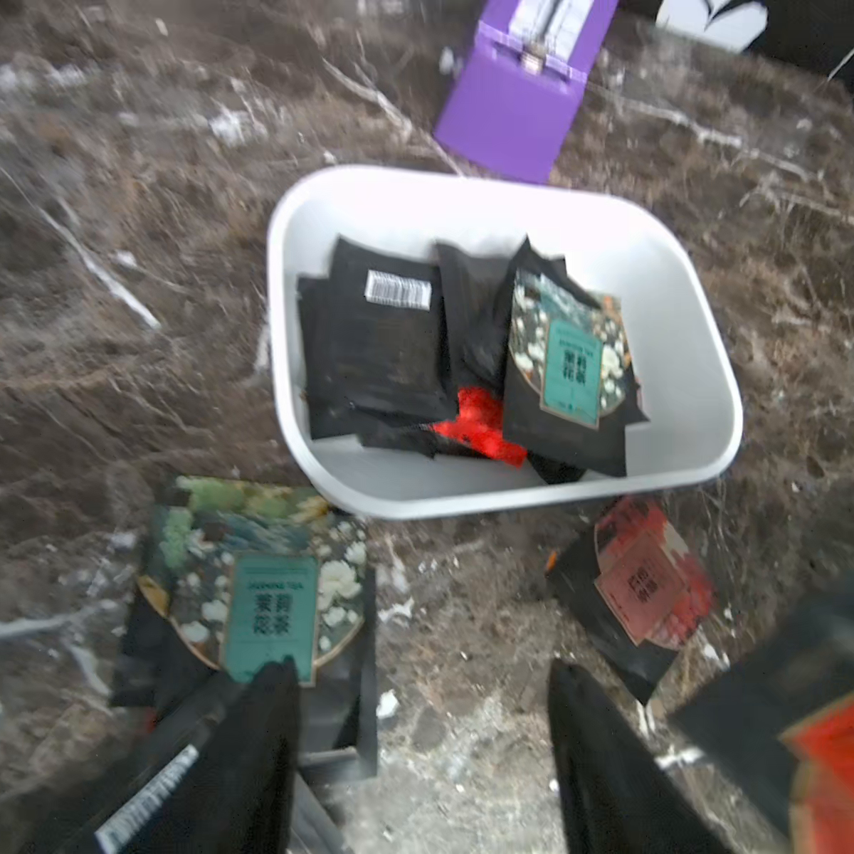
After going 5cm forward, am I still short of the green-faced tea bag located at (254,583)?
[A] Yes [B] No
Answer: [A]
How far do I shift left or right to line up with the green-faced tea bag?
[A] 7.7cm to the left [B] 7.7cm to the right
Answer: [A]
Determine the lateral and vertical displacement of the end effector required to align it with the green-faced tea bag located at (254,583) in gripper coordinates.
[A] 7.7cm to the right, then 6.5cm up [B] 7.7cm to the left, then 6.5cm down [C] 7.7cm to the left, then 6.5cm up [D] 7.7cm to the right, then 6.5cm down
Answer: [B]
